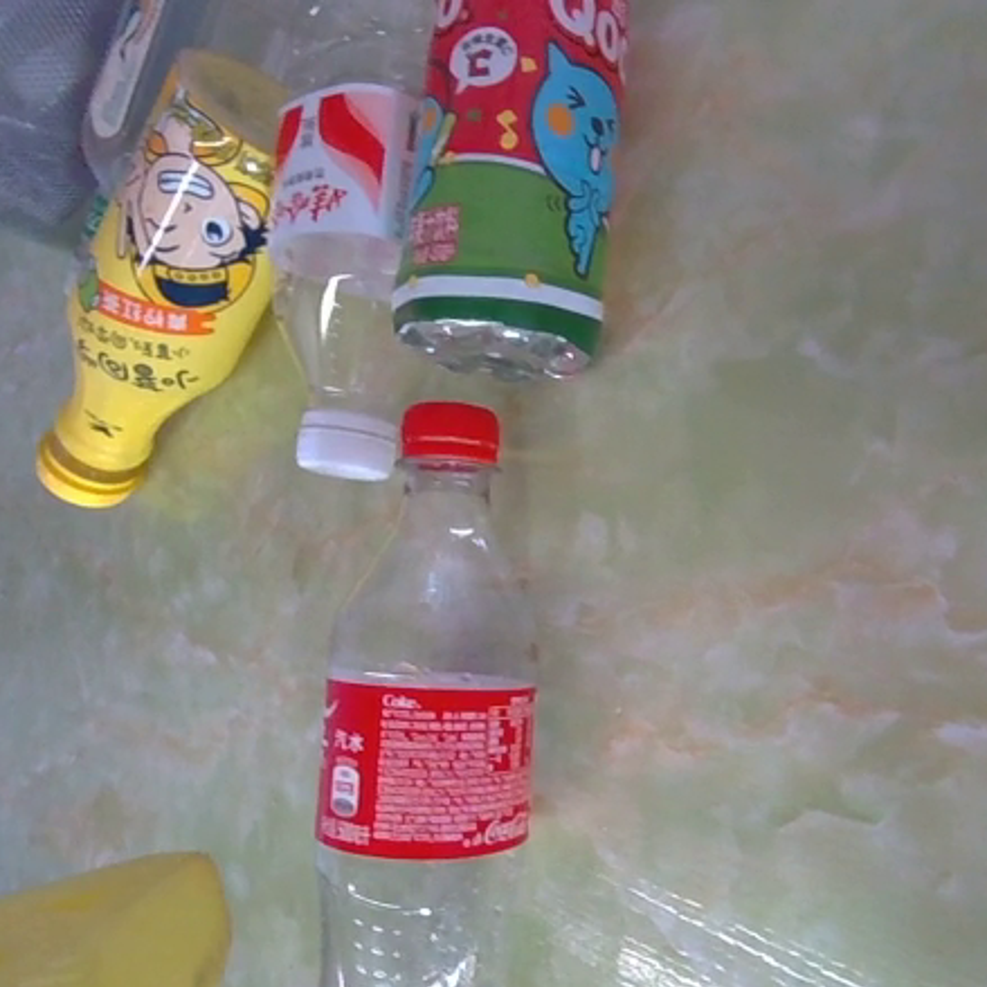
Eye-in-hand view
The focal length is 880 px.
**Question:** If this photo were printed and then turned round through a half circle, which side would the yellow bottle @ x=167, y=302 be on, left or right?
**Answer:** right

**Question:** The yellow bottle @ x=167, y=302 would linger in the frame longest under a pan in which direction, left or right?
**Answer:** left

